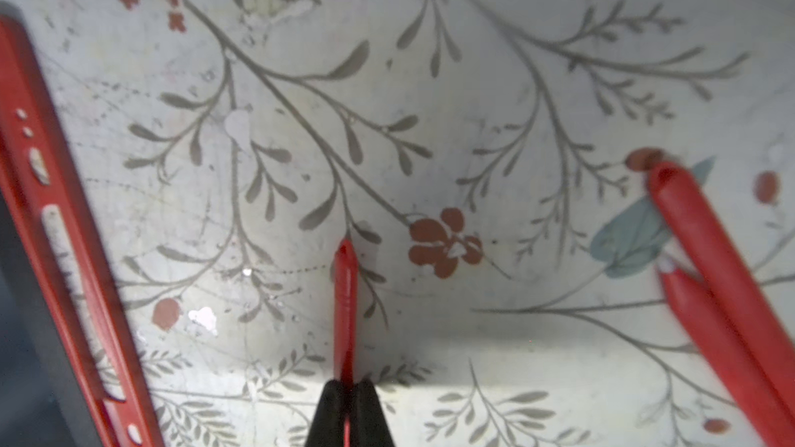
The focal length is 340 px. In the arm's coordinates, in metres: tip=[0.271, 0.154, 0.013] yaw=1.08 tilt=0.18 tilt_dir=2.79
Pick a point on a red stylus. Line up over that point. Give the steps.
Red stylus: pixel (679, 200)
Spot straight below the gripper: (355, 400)
Error right in the image ≈ 0.075 m
Error up in the image ≈ 0.056 m
Image right, in the arm's axes = (cos(yaw), sin(yaw)) = (cos(1.08), sin(1.08)) = (0.471, 0.882)
Image up, in the arm's axes = (-sin(yaw), cos(yaw)) = (-0.882, 0.471)
Move = error right × image right + error up × image up = 0.075 × (0.471, 0.882) + 0.056 × (-0.882, 0.471) = (-0.014, 0.093) m
New position = tip + move = (0.271, 0.154) + (-0.014, 0.093) = (0.257, 0.247) m
Distance to move = √((-0.014)² + 0.093²) = 0.094 m
Lined up before the move (within 0.02 m)? 0.094 ≥ 0.02, so no
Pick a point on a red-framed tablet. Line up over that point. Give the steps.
Red-framed tablet: pixel (9, 429)
Spot straight below the gripper: (355, 400)
Error right in the image ≈ -0.108 m
Error up in the image ≈ -0.018 m
Image right, in the arm's axes = (cos(yaw), sin(yaw)) = (cos(1.08), sin(1.08)) = (0.471, 0.882)
Image up, in the arm's axes = (-sin(yaw), cos(yaw)) = (-0.882, 0.471)
Move = error right × image right + error up × image up = -0.108 × (0.471, 0.882) + (-0.018) × (-0.882, 0.471) = (-0.035, -0.104) m
New position = tip + move = (0.271, 0.154) + (-0.035, -0.104) = (0.236, 0.050) m
Distance to move = √((-0.035)² + (-0.104)²) = 0.110 m
Lined up before the move (within 0.02 m)? 0.110 ≥ 0.02, so no
